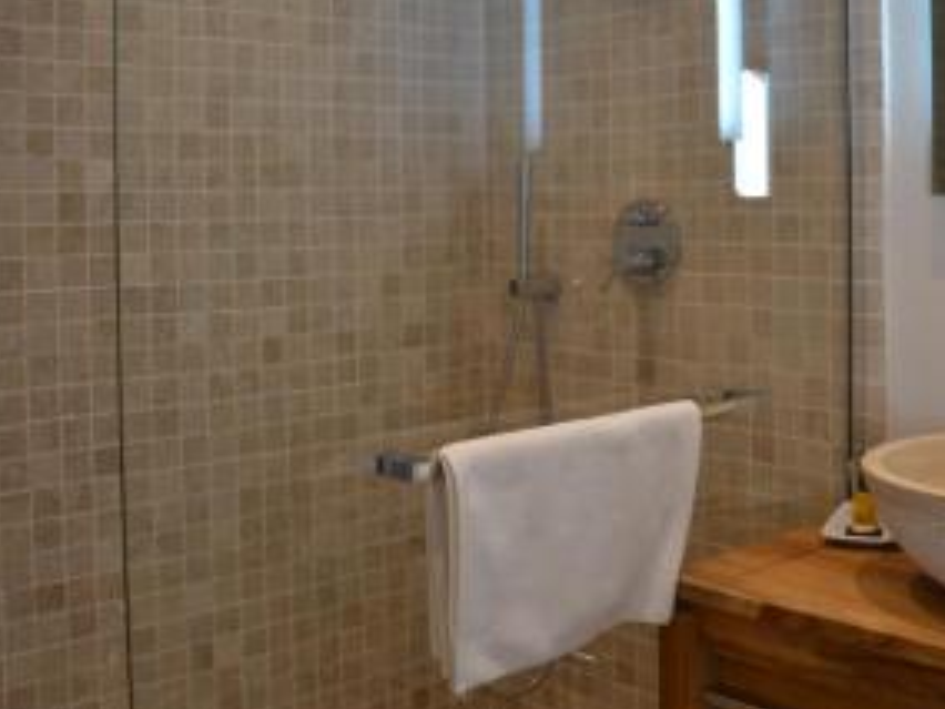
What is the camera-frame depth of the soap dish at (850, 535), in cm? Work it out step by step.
Opposite edges: (836, 506), (893, 547)
Real span parallel to the image plane ≈ 9.8 cm
Span in pixels = sqrt((893 - 836)^2 + (547 - 506)^2) = 70 px
Focal length ≈ 1220 px
Distance = focal length * real span / span in pixels = 1220 * 9.8 / 70 = 170.8 cm
